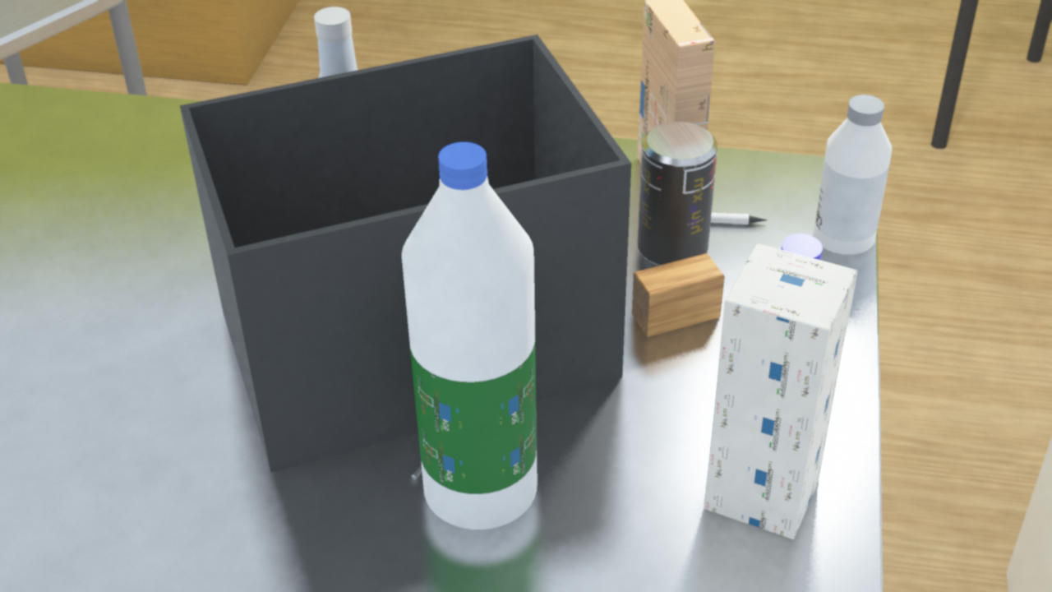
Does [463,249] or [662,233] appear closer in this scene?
[463,249]

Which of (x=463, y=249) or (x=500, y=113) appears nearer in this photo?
(x=463, y=249)

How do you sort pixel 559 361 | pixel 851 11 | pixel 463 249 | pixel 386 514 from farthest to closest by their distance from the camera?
1. pixel 851 11
2. pixel 559 361
3. pixel 386 514
4. pixel 463 249

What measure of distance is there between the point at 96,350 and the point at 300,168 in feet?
0.798

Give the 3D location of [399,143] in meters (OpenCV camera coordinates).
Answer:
(-0.107, -0.129, 1.182)

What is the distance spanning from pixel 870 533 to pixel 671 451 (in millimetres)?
166

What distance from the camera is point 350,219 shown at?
1.214 meters

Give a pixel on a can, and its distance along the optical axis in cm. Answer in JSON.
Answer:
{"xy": [675, 191], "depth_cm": 121.6}

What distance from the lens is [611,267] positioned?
1.085 m

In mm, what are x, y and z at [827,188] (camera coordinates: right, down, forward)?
(273, -97, 1260)

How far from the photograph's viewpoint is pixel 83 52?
8.849ft

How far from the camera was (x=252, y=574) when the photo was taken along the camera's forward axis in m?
1.020

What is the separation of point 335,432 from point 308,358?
0.085 meters

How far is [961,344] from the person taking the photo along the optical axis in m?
2.099

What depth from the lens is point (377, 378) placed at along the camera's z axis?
1.072 m

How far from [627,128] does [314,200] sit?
143.0 centimetres

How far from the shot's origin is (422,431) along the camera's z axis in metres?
1.013

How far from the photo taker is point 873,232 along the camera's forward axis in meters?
1.283
